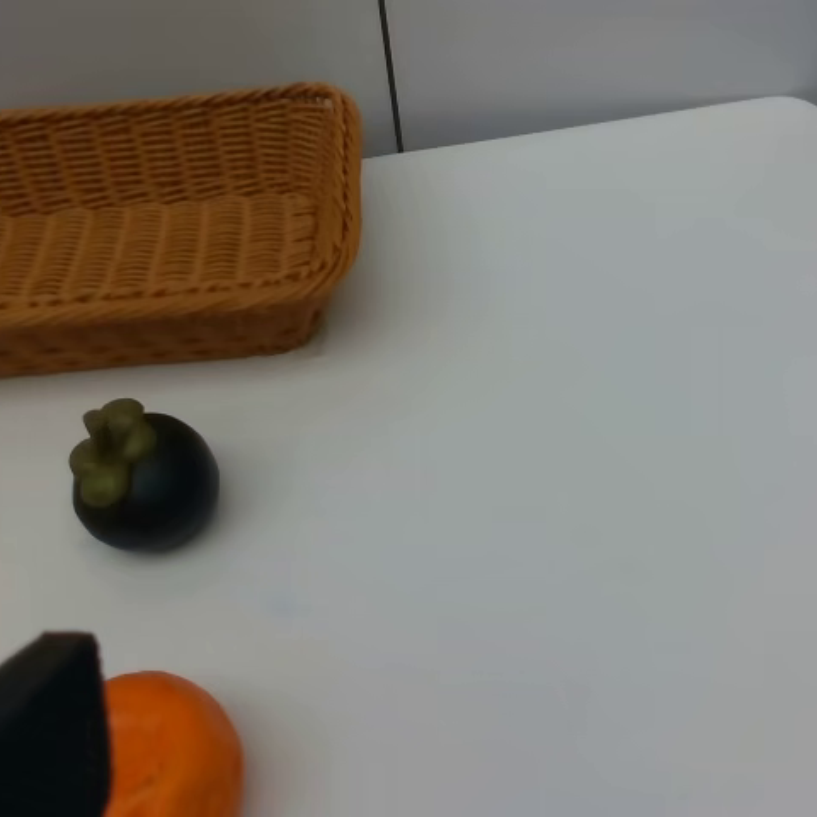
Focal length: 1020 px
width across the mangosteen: 0.07 m
